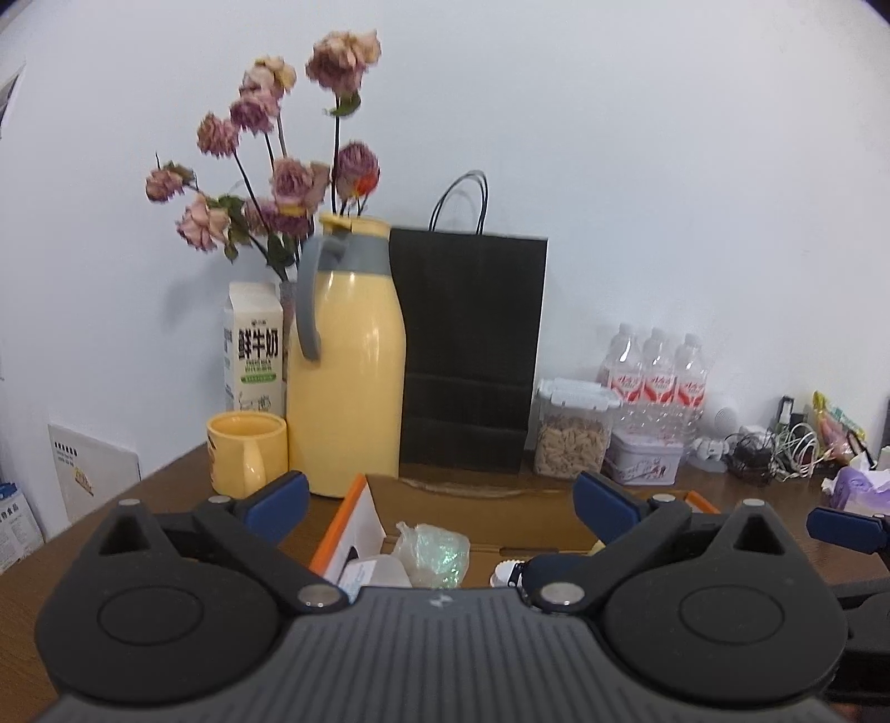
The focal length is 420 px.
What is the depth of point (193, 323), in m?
0.700
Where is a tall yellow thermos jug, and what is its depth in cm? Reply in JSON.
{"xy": [347, 332], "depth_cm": 42.3}
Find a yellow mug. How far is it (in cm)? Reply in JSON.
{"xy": [245, 442], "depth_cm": 38.6}
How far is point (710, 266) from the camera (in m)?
0.616
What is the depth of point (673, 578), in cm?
5.8
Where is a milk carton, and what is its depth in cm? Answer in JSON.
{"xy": [251, 335], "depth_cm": 51.0}
